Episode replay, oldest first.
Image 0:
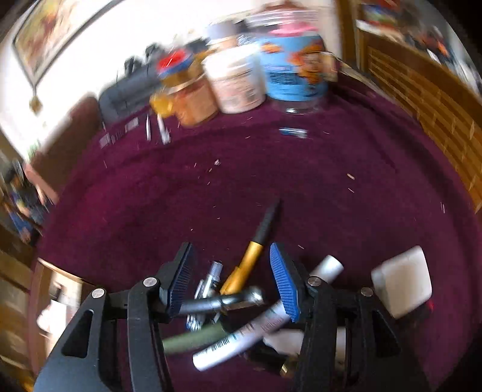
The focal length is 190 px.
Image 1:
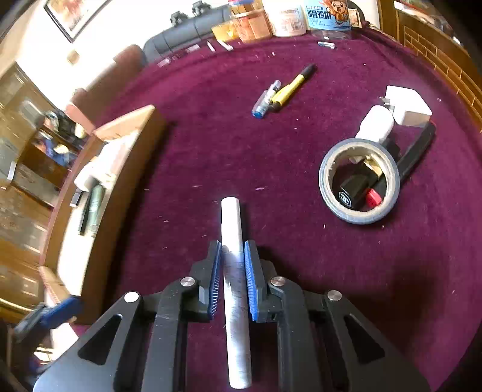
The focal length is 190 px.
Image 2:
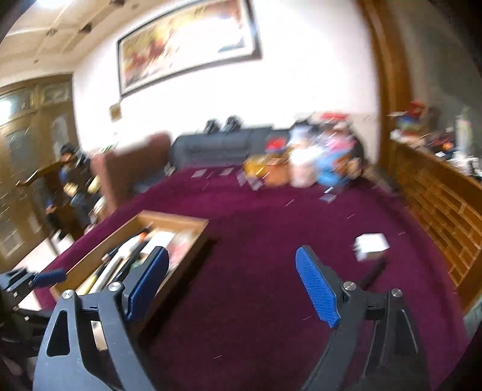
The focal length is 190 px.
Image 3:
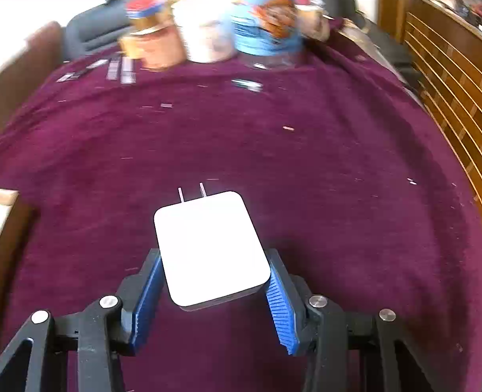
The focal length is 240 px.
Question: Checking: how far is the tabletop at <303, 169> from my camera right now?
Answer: Somewhere near 22.2 cm.

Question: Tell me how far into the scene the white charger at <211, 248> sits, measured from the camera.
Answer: Roughly 11.0 cm.

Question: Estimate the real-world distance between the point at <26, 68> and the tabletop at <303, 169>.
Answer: Roughly 171.2 cm.

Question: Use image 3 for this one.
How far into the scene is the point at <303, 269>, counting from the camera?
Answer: That's 17.3 cm.

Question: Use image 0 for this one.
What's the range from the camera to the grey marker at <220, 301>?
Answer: It's roughly 11.6 cm from the lens.

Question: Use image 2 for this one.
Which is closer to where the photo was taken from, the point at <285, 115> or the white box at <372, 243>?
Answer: The white box at <372, 243> is closest.

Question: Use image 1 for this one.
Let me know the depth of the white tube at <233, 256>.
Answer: Maybe 12.0 cm.

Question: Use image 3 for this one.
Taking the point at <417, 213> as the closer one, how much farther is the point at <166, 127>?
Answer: Roughly 9.9 cm.

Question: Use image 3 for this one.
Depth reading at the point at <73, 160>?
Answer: Looks like 27.3 cm.

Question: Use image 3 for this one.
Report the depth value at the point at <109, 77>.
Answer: Depth: 39.9 cm.

